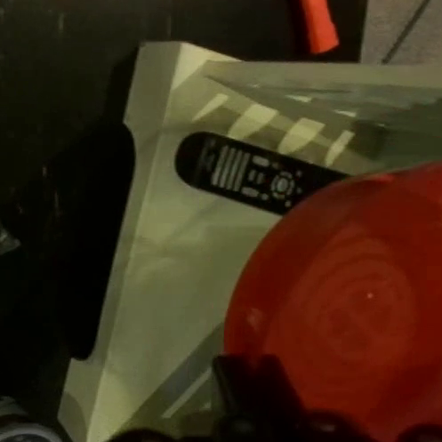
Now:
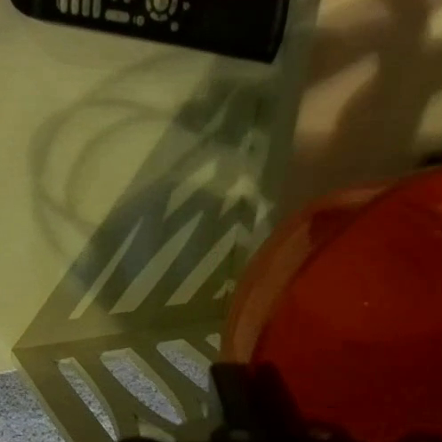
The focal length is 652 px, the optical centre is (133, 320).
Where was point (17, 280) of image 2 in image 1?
[128, 380]
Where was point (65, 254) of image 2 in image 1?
[166, 365]
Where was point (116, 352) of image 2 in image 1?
out of view
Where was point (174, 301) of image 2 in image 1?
hidden
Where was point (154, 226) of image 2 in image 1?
hidden
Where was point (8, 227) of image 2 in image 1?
[131, 336]
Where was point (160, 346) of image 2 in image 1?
out of view
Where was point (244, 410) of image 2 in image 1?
on the gripper
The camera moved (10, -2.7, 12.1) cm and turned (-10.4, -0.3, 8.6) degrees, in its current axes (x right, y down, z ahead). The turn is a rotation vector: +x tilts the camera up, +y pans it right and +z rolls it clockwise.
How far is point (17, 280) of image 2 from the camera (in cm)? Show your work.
Match in image 1: (128, 380)
Lens distortion: small
Corrected for the turn = (128, 380) rotated by (10.4, 0.3, -8.6) degrees = (132, 262)
Parallax in x = 132 - 17 = 115 px
Pixels from centre = 132 - 133 = -1 px
Depth = (focal length * move right - pixels from centre * move ahead) / parallax = (652 * 10 - (-1) * 12.1) / 115 = (6520 - (-12.1)) / 115 = 6532.1 / 115 = 56.8 cm
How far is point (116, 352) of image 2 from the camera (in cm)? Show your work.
Match in image 1: out of view, so can't triangulate
Estimated depth: about 61.3 cm
